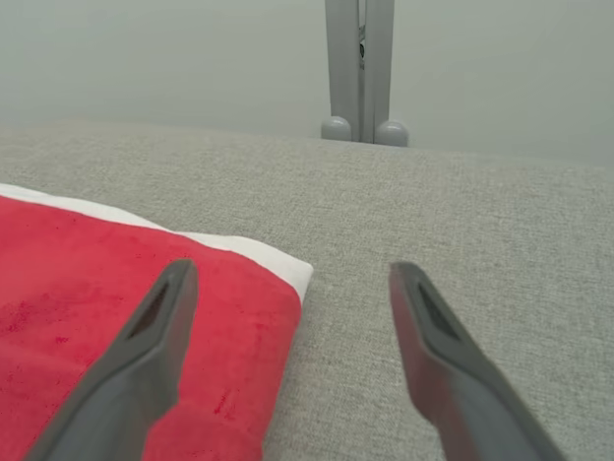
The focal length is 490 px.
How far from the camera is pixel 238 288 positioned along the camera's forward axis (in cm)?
17.2

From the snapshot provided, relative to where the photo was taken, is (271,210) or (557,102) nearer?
(271,210)

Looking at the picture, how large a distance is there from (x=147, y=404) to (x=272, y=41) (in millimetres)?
574

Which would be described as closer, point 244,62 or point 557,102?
point 557,102

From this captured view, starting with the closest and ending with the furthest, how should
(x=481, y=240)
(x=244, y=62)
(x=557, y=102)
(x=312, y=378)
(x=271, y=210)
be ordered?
(x=312, y=378) < (x=481, y=240) < (x=271, y=210) < (x=557, y=102) < (x=244, y=62)

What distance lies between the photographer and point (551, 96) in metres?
0.538

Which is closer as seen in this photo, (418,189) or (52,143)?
(418,189)

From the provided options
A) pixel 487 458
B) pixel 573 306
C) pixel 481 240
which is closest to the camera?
pixel 487 458

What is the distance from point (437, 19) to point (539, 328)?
1.399ft

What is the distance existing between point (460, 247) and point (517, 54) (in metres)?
0.379

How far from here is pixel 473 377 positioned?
7.7 centimetres

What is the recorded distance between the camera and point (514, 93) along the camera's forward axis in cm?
54.8

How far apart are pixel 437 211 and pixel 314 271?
0.079 metres

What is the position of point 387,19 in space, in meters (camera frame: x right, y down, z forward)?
(0.088, -0.232, 0.541)

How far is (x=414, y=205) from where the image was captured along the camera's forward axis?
0.264m

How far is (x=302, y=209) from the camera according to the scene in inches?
10.43

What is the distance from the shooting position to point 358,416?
167mm

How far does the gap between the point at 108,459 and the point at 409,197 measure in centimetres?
23.0

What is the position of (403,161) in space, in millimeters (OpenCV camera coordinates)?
(62, -45, 319)

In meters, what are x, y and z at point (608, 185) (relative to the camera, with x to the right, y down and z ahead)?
(0.167, -0.025, 0.278)

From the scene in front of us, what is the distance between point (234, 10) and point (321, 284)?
468 millimetres

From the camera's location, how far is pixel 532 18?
1.629ft

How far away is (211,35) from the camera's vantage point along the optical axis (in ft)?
1.985
